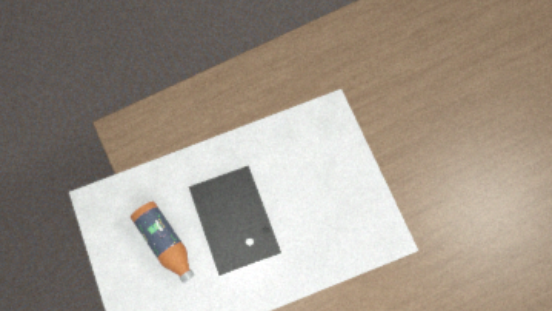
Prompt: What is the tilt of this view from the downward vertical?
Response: About 16 degrees.

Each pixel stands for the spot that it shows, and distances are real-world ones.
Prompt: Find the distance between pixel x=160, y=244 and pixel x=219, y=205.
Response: About 15 centimeters.

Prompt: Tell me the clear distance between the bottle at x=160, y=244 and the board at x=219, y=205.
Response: About 5 centimeters.

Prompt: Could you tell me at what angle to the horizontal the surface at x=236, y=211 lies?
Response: About 0 degrees.

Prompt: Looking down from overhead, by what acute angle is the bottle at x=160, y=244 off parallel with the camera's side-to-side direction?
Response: About 54 degrees.

